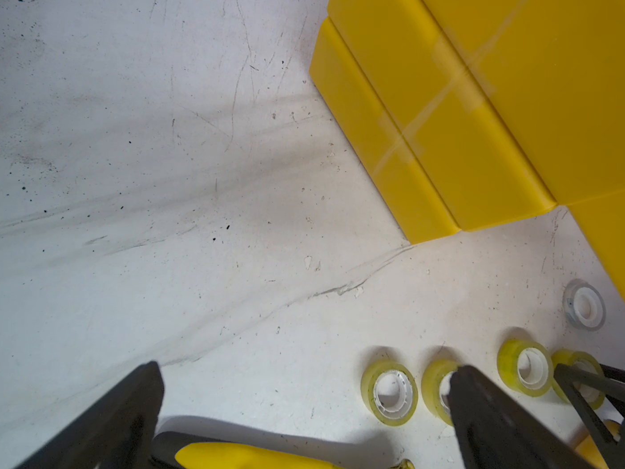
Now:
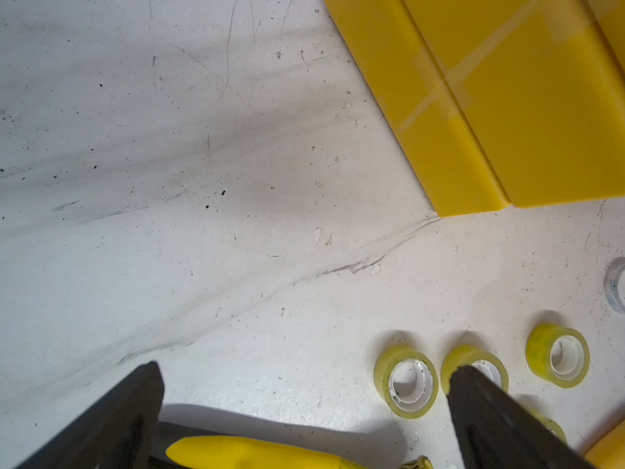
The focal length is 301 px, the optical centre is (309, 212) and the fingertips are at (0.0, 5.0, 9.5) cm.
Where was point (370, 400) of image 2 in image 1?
[358, 411]
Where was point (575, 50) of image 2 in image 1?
[479, 116]
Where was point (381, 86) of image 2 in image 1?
[357, 139]
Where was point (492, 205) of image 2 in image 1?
[448, 231]
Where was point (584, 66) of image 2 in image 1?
[486, 127]
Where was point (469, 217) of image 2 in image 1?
[437, 245]
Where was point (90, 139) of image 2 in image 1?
[119, 184]
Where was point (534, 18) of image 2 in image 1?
[451, 94]
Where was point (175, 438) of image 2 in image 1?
[183, 444]
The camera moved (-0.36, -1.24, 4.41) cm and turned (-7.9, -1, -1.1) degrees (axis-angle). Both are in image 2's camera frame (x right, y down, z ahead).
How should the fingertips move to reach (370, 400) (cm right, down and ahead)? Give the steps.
Same point in image 1: (358, 411)
Lens distortion: small
Without the rotation = (358, 411) rotated by (7.9, 1, 1.1) degrees = (356, 357)
Disparity in y = 357 − 400 = -43 px
Pixels from centre = 357 − 212 = 145 px
Depth = (focal length × move down − pixels from centre × move ahead) / disparity = (301 × (-1.24) − 145 × 4.41) / (-43) = (-373.24 − 639.45) / (-43) = -1012.69 / (-43) = 23.6 cm
Right of the camera ≈ 4.8 cm
Down from the camera ≈ 13.9 cm
Offset = (right, down, depth) − fingertips = (4.8, 13.9, 23.6) − (0.0, 5.0, 9.5) = (4.8, 8.9, 14.1) cm
If I closed now, would that point be between the fingertips? no
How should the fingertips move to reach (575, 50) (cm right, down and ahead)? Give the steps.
Same point in image 1: (479, 116)
Lens distortion: small
Without the rotation = (479, 116) rotated by (7.9, 1, 1.1) degrees = (498, 70)
Disparity in x = 498 − 575 = -77 px
Pixels from centre = 498 − 309 = 189 px
Depth = (focal length × move right − pixels from centre × move ahead) / disparity = (301 × (-0.36) − 189 × 4.41) / (-77) = (-108.36 − 833.49) / (-77) = -941.85 / (-77) = 12.2 cm
Right of the camera ≈ 10.8 cm
Down from the camera ≈ -6.2 cm
Offset = (right, down, depth) − fingertips = (10.8, -6.2, 12.2) − (0.0, 5.0, 9.5) = (10.8, -11.2, 2.7) cm
If I closed now, would that point be between the fingertips? no
